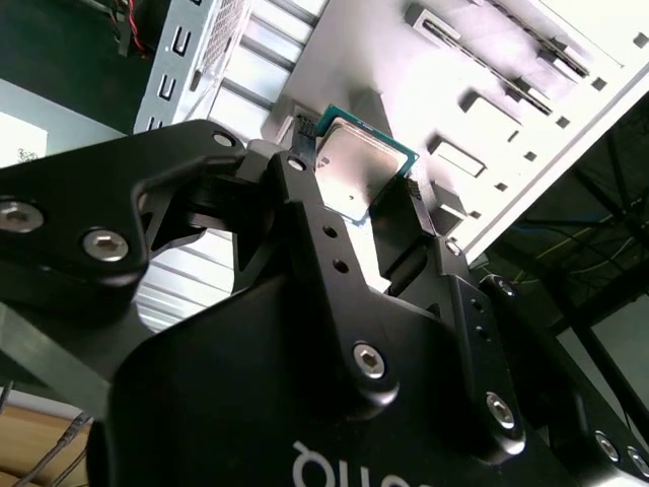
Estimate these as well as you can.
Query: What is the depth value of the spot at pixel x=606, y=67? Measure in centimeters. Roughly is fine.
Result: 34 centimetres
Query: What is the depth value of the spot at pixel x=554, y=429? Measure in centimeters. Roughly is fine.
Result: 9 centimetres
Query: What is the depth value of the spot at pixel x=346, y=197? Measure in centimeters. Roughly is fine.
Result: 16 centimetres
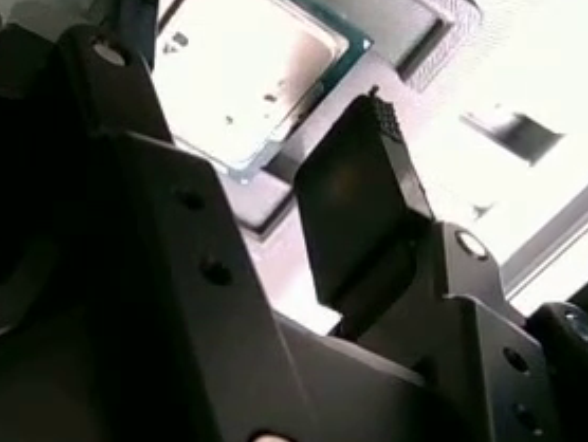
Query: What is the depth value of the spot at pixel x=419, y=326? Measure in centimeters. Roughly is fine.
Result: 12 centimetres
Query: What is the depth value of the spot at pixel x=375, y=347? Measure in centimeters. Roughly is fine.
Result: 12 centimetres
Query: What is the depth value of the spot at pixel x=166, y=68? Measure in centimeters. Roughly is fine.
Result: 14 centimetres
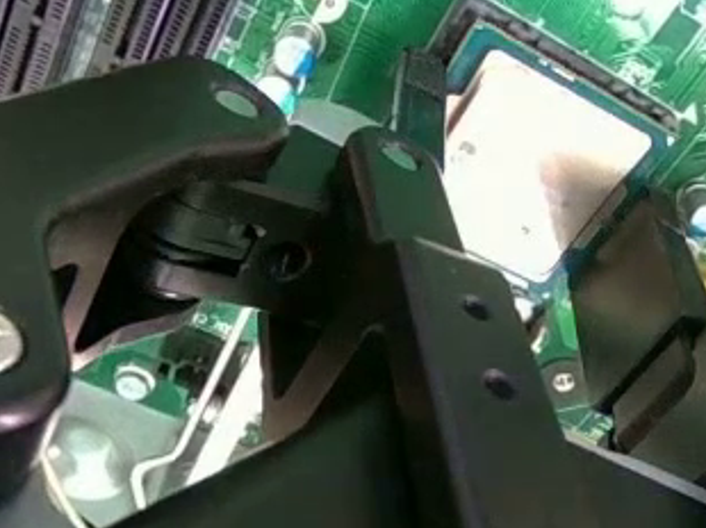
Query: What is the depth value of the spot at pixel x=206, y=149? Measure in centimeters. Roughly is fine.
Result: 10 centimetres
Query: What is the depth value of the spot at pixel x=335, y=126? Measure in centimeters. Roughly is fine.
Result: 13 centimetres
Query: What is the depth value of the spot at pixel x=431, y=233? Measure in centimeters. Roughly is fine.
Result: 10 centimetres
